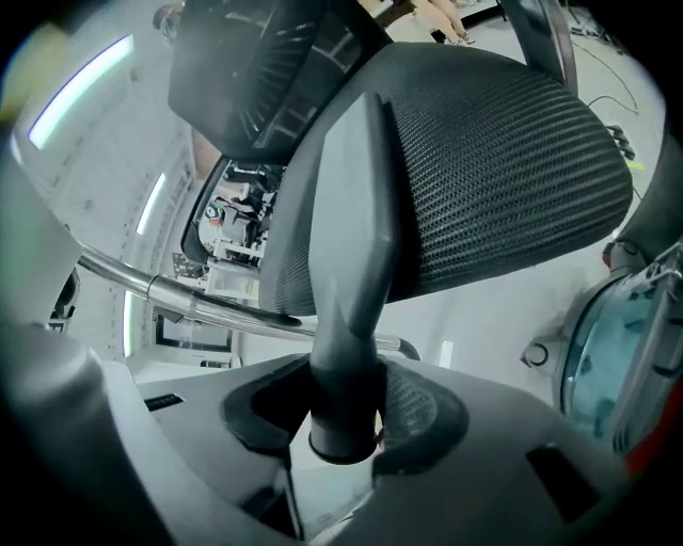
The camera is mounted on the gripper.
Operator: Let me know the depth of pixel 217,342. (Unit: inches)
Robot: Estimated at 162 in.
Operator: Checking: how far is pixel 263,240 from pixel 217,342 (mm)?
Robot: They're about 4276 mm apart.
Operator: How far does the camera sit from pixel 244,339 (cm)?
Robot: 409 cm.
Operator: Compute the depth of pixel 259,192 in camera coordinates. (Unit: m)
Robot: It's 3.19 m away.
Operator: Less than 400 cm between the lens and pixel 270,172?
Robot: yes
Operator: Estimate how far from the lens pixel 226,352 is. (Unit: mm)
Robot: Approximately 4145 mm.
